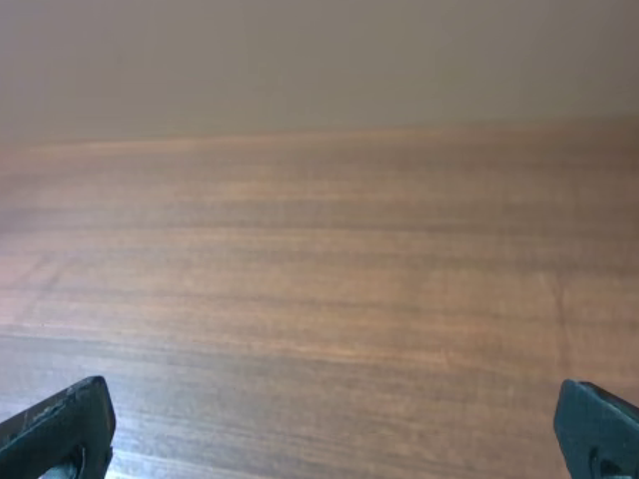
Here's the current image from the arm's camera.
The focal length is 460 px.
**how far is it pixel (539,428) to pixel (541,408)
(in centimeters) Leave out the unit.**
1.3

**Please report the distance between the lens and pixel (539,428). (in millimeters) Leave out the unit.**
253

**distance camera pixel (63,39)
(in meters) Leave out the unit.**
0.638

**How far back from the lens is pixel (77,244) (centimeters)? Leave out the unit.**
49.5

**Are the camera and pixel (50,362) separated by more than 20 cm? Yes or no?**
yes

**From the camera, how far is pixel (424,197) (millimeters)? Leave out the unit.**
461

